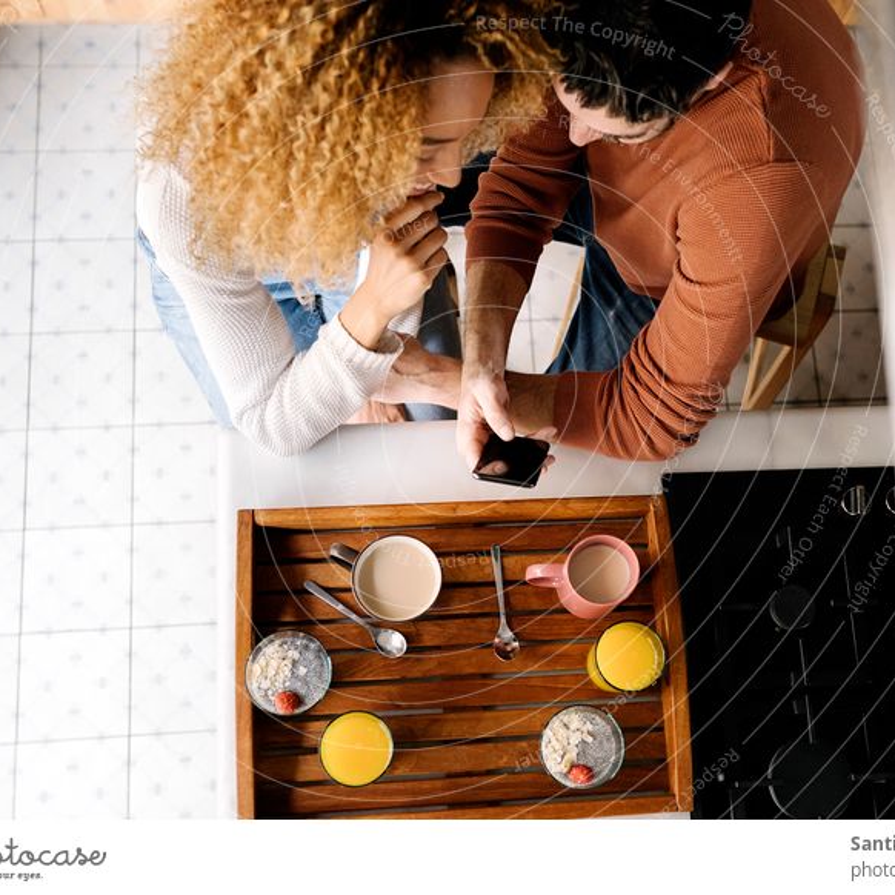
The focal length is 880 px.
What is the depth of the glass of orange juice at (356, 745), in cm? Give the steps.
Edges: (355, 711), (355, 787)
True span across the view ≈ 5.9 cm
Span in the image = 787 − 711 = 76 px
Depth = focal length × true span ÷ span in the image = 880 × 5.9 ÷ 76 = 68.3 cm
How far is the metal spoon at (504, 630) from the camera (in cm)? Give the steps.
Edges: (490, 549), (512, 658)
True span across the view ≈ 9.3 cm
Span in the image = √((512 − 490)² + (658 − 549)²) = 111 px
Depth = focal length × true span ÷ span in the image = 880 × 9.3 ÷ 111 = 73.7 cm
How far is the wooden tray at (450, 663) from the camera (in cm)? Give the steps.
Edges: (234, 657), (685, 657)
True span across the view ≈ 37.1 cm
Span in the image = 685 − 234 = 451 px
Depth = focal length × true span ÷ span in the image = 880 × 37.1 ÷ 451 = 72.4 cm
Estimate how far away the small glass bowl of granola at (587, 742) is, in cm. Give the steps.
Edges: (538, 748), (625, 748)
True span across the view ≈ 6.8 cm
Span in the image = 625 − 538 = 87 px
Depth = focal length × true span ÷ span in the image = 880 × 6.8 ÷ 87 = 68.8 cm
